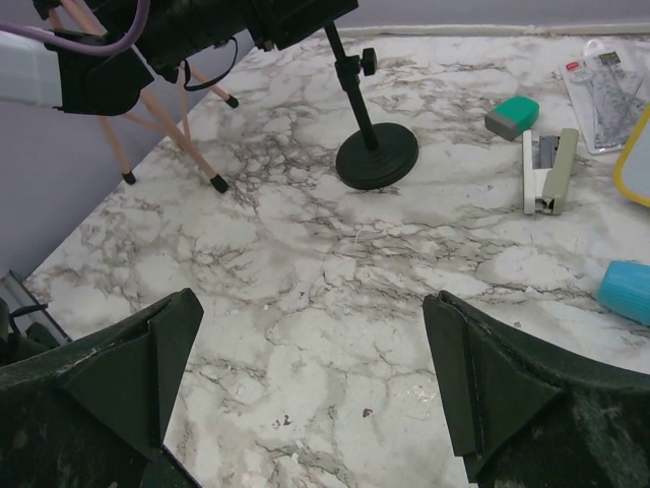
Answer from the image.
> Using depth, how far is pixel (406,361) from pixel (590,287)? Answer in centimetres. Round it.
Straight-line distance, pixel (406,361) to pixel (590,287): 17 centimetres.
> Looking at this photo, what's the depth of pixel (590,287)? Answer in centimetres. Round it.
Relative to the camera, pixel (590,287) sits at a depth of 35 centimetres.
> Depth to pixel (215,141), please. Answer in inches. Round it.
Pixel (215,141) lies at roughly 28 inches from the camera.
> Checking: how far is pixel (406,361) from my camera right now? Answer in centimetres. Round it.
The depth of pixel (406,361) is 37 centimetres.
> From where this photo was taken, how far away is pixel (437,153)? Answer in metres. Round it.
Pixel (437,153) is at a depth of 0.51 metres.
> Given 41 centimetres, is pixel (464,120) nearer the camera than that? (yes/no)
no
